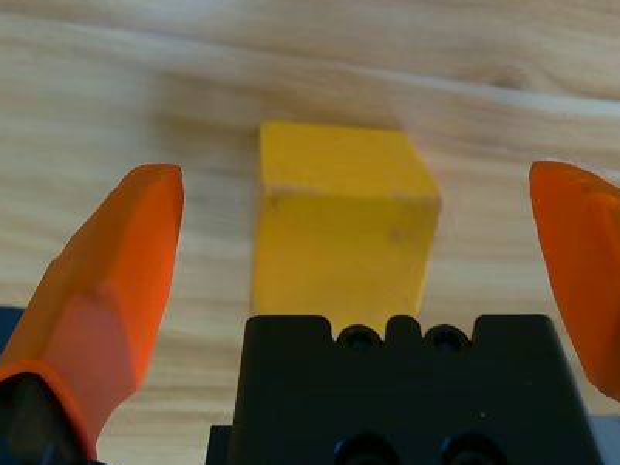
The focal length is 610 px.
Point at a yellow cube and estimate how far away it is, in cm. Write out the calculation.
Location: (350, 203)
Edges: (259, 224), (433, 233)
Apparent size = sqrt((433 - 259)^2 + (233 - 224)^2) = 174 px
True size ≈ 3.7 cm
Depth = focal length * true size / apparent size = 610 * 3.7 / 174 = 13.0 cm
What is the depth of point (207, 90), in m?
0.158
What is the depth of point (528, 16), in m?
0.160
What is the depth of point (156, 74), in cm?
15.5
